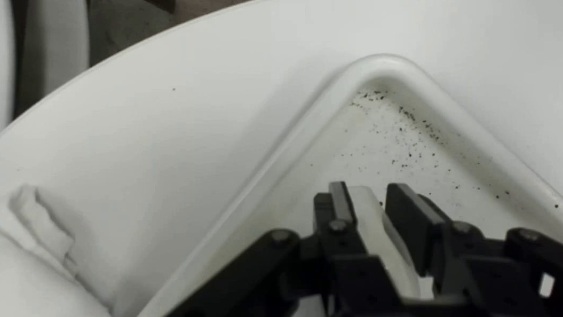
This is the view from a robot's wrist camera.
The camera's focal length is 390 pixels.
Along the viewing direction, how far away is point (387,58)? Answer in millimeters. 219
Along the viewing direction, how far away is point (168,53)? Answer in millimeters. 263
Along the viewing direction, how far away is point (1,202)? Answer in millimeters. 267
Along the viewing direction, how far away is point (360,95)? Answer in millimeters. 244
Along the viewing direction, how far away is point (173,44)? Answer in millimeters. 262
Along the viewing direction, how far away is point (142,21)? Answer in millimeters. 1049
